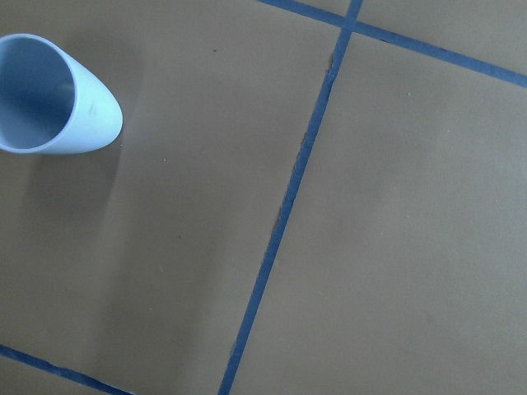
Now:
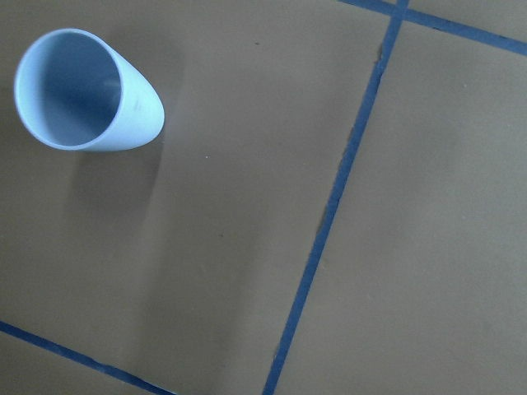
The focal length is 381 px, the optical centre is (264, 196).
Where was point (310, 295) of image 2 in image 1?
[266, 293]
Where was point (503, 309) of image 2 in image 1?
[444, 303]
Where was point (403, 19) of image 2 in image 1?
[353, 30]
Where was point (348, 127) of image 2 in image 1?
[301, 132]
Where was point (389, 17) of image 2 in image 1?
[339, 29]
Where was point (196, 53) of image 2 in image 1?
[154, 57]
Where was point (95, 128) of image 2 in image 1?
[50, 132]
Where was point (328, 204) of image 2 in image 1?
[282, 205]
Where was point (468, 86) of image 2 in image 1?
[412, 95]
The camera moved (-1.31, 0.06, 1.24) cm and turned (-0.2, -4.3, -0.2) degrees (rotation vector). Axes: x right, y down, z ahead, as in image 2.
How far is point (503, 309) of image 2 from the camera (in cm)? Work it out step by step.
Match in image 1: (444, 303)
Lens distortion: small
Corrected for the turn = (444, 303) rotated by (0.2, 4.3, 0.2) degrees = (480, 306)
Shift in x = 480 − 503 = -23 px
Pixels from centre = 480 − 264 = 216 px
Depth = (focal length × move right − pixels from centre × move ahead) / shift = (381 × (-1.31) − 216 × 1.24) / (-23) = (-499.11 − 267.84) / (-23) = -766.95 / (-23) = 33.3 cm
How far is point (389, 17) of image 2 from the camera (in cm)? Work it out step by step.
Match in image 1: (339, 29)
Lens distortion: small
Corrected for the turn = (339, 29) rotated by (0.2, 4.3, 0.2) degrees = (370, 25)
Shift in x = 370 − 389 = -19 px
Pixels from centre = 370 − 264 = 106 px
Depth = (focal length × move right − pixels from centre × move ahead) / shift = (381 × (-1.31) − 106 × 1.24) / (-19) = (-499.11 − 131.44) / (-19) = -630.55 / (-19) = 33.2 cm
